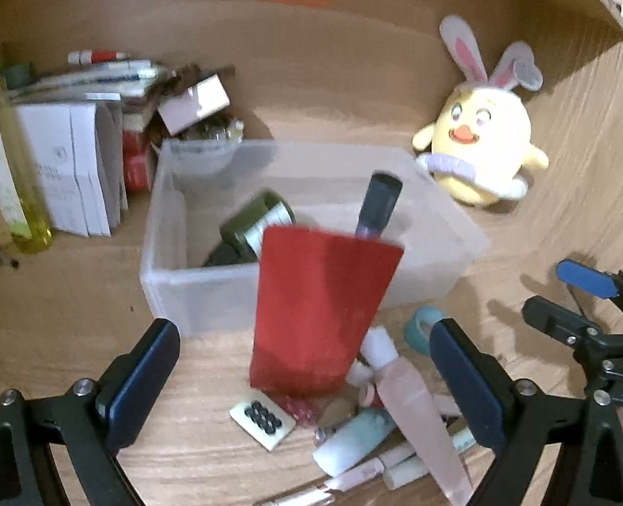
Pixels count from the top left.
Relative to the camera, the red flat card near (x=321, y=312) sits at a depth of 0.136 m.
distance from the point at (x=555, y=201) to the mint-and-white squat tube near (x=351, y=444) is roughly 0.422 m
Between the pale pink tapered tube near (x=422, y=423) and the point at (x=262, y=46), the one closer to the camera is the pale pink tapered tube near (x=422, y=423).
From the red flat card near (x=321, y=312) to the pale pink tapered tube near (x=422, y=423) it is 0.104 m.
